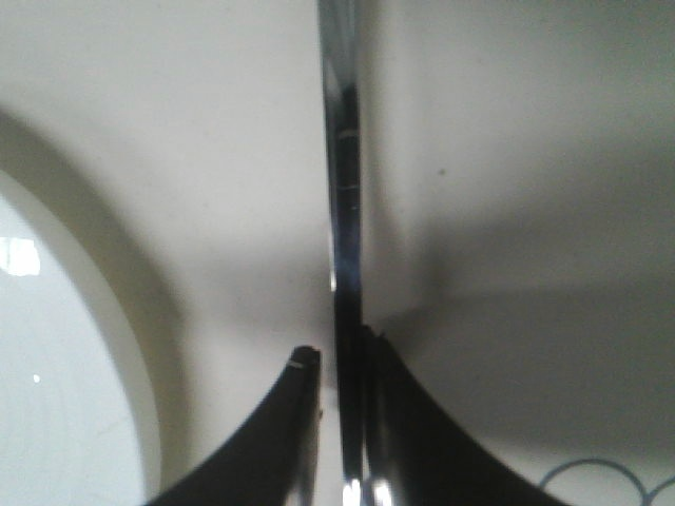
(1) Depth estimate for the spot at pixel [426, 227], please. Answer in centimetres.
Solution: 12.2
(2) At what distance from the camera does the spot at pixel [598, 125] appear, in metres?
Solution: 0.109
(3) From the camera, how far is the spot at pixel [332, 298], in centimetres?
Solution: 13.2
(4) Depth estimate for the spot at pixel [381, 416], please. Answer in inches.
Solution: 3.6
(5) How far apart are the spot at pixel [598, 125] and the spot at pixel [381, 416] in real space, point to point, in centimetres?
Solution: 7.4
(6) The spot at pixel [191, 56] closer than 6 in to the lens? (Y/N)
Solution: Y
